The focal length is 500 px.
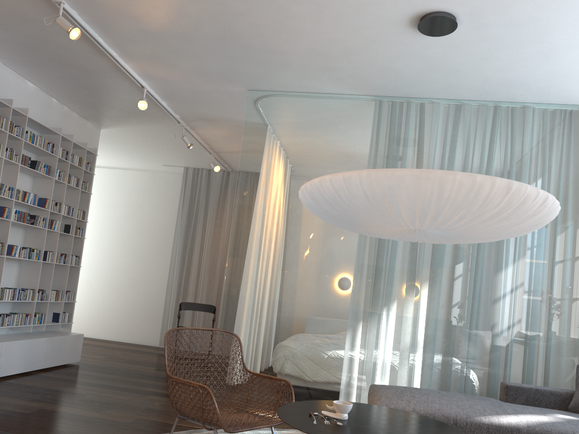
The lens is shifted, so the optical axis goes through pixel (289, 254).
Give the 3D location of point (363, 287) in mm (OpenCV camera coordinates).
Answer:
(615, 271, 4137)

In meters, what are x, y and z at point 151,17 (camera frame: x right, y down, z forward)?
(-0.95, -1.62, 3.43)

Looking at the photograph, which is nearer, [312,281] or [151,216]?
[312,281]

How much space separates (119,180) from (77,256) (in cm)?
284

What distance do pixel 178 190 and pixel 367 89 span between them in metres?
4.51

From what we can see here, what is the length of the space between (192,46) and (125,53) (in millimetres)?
640

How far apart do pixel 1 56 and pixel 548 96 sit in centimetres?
458

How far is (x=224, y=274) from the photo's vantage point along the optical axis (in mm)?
7351

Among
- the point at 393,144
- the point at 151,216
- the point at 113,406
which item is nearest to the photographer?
the point at 113,406

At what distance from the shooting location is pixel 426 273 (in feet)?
13.4

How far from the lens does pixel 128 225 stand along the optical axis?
8.04 meters

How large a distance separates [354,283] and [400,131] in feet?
4.40

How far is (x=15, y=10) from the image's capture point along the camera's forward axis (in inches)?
139

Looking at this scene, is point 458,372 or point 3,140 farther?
point 3,140

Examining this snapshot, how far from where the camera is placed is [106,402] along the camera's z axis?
13.1ft

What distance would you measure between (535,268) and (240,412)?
8.33 feet

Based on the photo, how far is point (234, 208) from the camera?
172 inches

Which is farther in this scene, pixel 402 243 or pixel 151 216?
pixel 151 216

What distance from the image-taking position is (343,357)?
4.10 metres

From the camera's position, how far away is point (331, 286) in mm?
4176

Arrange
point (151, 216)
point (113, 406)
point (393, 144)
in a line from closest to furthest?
point (113, 406) < point (393, 144) < point (151, 216)

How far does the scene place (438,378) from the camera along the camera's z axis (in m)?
3.98

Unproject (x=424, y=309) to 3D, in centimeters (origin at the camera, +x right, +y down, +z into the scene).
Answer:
(110, 45, 405)
